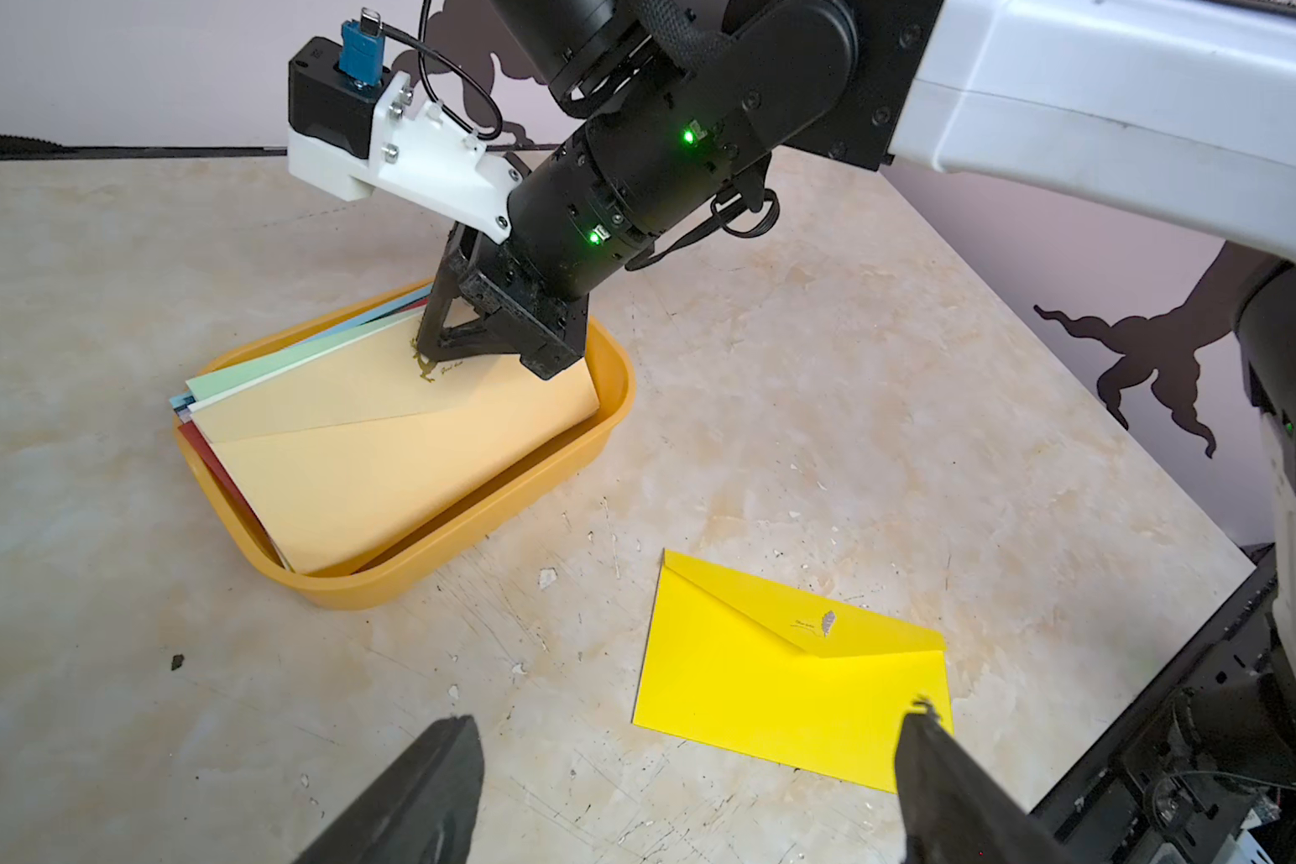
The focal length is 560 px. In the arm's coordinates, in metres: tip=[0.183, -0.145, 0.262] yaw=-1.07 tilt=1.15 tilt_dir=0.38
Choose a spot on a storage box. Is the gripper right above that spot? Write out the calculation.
Storage box: at (470, 520)
Spot straight below the gripper: (549, 852)
Gap right in the image ≈ -0.066 m
Gap up in the image ≈ 0.135 m
Image right, in the arm's axes = (cos(yaw), sin(yaw)) = (cos(-1.07), sin(-1.07)) = (0.480, -0.877)
Image up, in the arm's axes = (-sin(yaw), cos(yaw)) = (0.877, 0.480)
Move = gap right · image right + gap up · image up = -0.066 · (0.480, -0.877) + 0.135 · (0.877, 0.480) = (0.087, 0.123) m
Goal = tip + move = (0.183, -0.145) + (0.087, 0.123) = (0.270, -0.022) m
Distance to move = √(0.087² + 0.123²) = 0.151 m
Lined up (within 0.02 m)? 0.151 ≥ 0.02, so no
